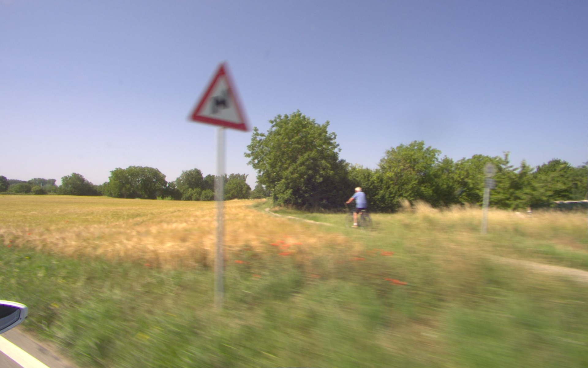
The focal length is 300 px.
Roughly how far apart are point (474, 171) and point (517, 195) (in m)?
32.6

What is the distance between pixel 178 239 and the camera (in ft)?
19.5

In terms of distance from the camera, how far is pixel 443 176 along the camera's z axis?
40.3 metres

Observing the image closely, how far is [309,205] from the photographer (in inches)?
1252

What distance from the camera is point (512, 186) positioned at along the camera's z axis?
64.9ft

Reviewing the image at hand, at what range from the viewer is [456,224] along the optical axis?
38.9 ft

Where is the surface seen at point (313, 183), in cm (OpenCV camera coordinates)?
(200, -58, 3186)

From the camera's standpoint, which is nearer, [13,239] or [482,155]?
[13,239]

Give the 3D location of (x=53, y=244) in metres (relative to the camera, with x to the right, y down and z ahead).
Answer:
(-6.04, 1.31, 7.54)

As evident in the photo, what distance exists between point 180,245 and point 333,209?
28.0 m

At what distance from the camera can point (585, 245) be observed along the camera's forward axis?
33.0 ft

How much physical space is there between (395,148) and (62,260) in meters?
43.8

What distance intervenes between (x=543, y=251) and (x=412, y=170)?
34.6 meters

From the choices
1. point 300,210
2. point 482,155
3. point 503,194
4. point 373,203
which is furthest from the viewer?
point 482,155

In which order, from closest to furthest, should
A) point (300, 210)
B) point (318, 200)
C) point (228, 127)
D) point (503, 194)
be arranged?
point (228, 127) → point (503, 194) → point (300, 210) → point (318, 200)

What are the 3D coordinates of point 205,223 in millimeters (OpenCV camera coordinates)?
(-3363, 1234, 11393)

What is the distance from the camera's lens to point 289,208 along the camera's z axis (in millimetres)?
29982

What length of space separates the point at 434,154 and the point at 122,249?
42.9 meters

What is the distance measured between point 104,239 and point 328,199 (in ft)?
87.9

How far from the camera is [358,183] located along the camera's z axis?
112 ft

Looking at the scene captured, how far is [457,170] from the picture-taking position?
43746 mm

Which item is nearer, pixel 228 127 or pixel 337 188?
pixel 228 127

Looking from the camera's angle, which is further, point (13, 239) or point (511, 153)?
point (511, 153)
